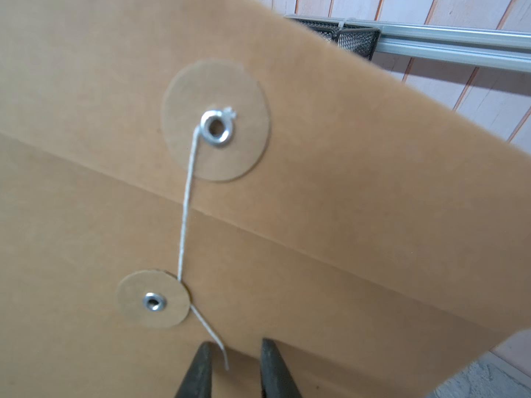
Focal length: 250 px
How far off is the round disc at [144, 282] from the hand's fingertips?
about 2 inches

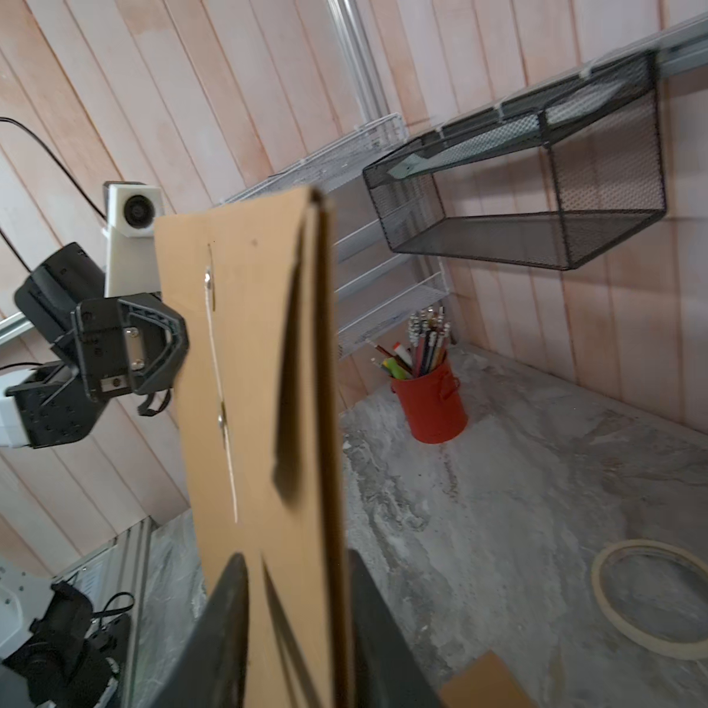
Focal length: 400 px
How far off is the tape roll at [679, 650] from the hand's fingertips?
about 16 inches

